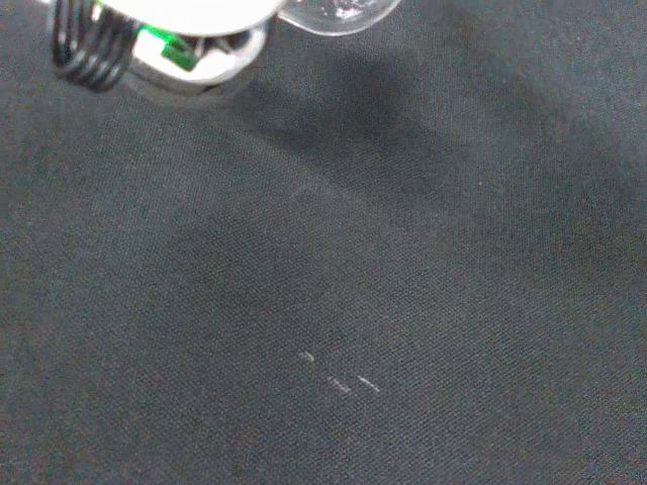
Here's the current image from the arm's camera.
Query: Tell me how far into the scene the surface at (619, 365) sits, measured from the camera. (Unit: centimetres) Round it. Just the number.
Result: 15
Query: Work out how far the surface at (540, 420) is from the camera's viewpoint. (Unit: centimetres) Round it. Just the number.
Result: 14
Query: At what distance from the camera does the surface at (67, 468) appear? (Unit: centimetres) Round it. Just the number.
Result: 12
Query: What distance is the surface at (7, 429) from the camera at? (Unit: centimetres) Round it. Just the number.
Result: 12
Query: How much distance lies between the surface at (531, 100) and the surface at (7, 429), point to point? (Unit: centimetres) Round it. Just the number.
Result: 16
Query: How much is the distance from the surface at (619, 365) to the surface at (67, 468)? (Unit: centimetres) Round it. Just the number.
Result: 13
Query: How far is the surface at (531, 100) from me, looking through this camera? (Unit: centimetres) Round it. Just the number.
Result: 18
